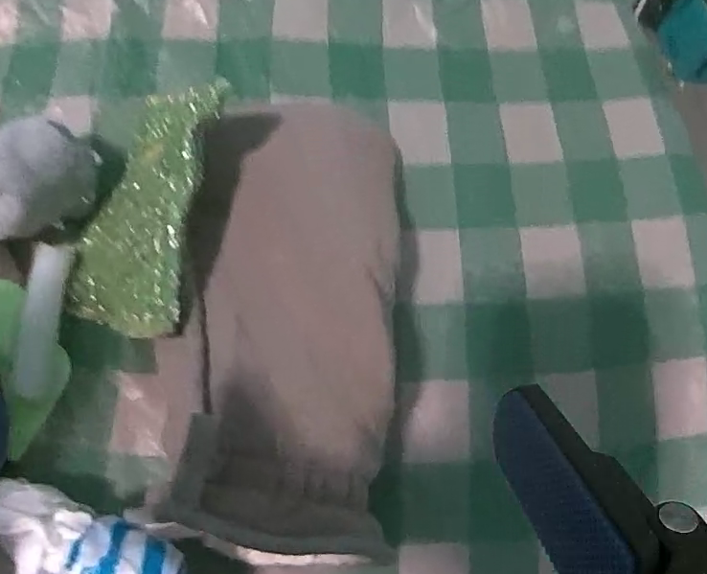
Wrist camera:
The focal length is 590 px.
**From the camera, how far is the point at (260, 481)?
Options: 181mm | 55mm | 328mm | 99mm**
181mm

**What is the distance between the camera and the point at (424, 439)?
Options: 452mm | 245mm**
245mm

**distance from camera to the point at (616, 15)?
Options: 309mm | 145mm | 658mm**
309mm

